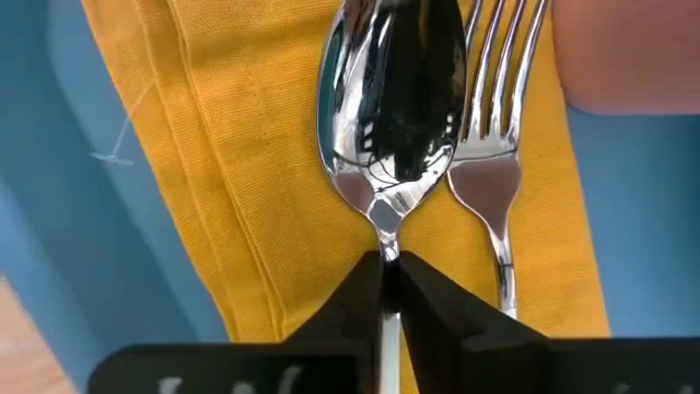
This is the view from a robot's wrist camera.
- The spot at (567, 195) is how far from the camera in cm?
- 11.4 centimetres
- how far between the spot at (252, 44) and the spot at (101, 85)
Use cm.
- 4.3 centimetres
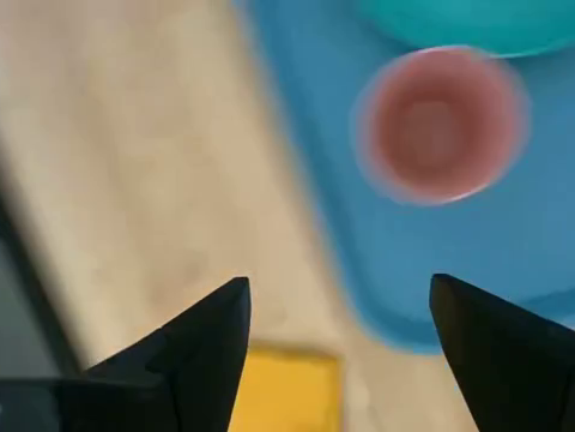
- The spot at (520, 323) is how far from the camera in cm?
- 7.2 centimetres
- how far between the spot at (448, 303) and the spot at (468, 177)
Use cm.
- 14.3 centimetres
